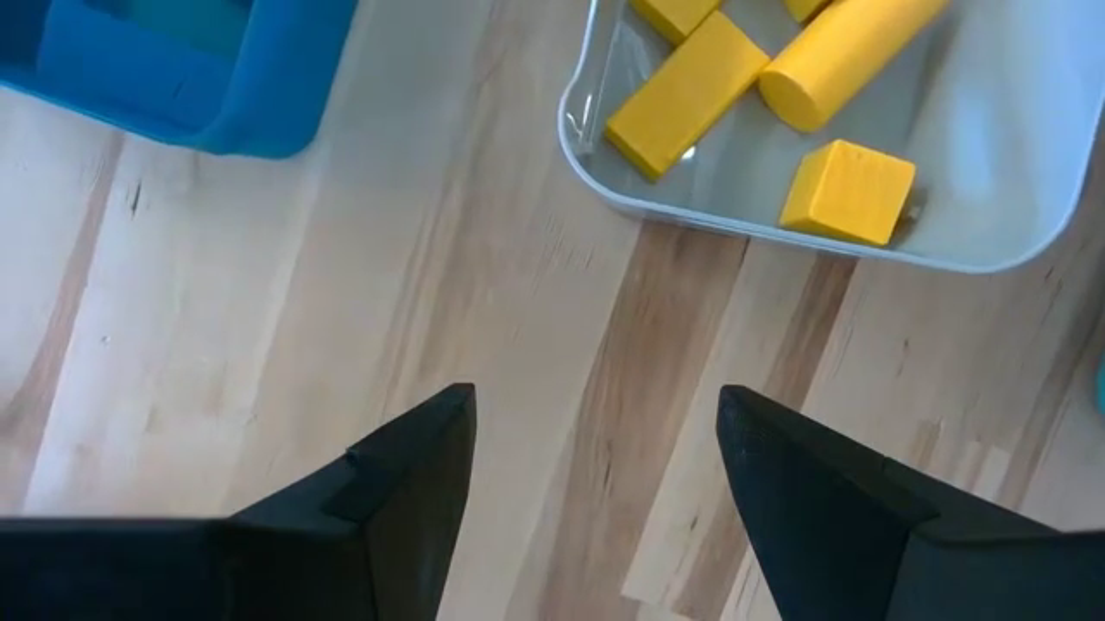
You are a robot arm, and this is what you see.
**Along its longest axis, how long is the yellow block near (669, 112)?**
It's about 0.06 m long.

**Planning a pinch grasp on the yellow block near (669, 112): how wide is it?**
Around 0.03 m across.

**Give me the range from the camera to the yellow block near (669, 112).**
Around 0.21 m.

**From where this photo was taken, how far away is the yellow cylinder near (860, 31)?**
Somewhere near 0.19 m.

